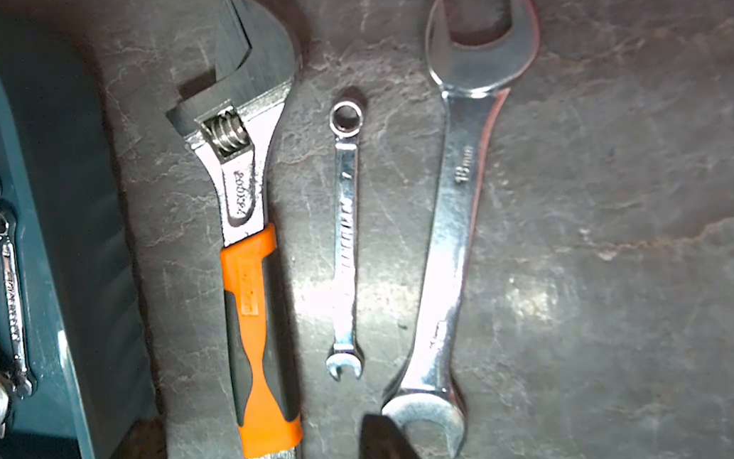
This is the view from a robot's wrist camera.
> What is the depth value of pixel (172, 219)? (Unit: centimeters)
around 19.9 cm
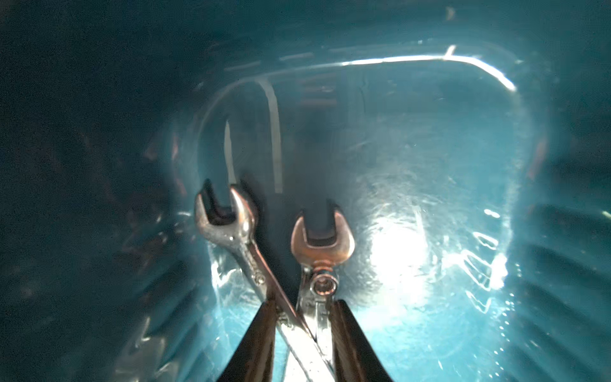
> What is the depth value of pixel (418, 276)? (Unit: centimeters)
around 9.5 cm
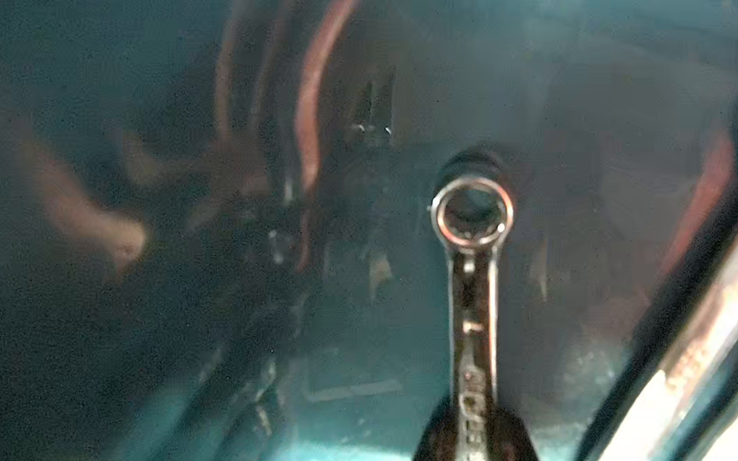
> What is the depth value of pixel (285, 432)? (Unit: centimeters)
around 11.0 cm
